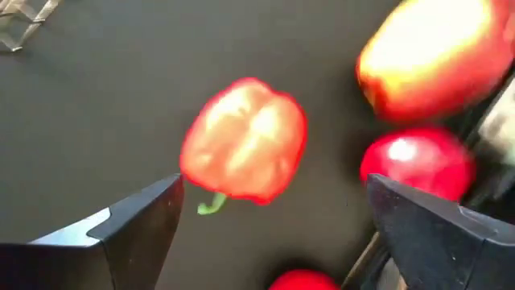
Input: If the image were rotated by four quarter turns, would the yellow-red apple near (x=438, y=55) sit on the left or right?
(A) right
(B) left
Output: A
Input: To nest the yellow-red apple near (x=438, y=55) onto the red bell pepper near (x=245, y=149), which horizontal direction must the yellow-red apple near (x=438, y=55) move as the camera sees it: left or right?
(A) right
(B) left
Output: B
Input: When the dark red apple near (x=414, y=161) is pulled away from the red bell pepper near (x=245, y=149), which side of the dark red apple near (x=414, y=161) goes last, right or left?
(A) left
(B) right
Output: A
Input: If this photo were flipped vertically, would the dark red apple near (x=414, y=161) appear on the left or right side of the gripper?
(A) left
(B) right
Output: B
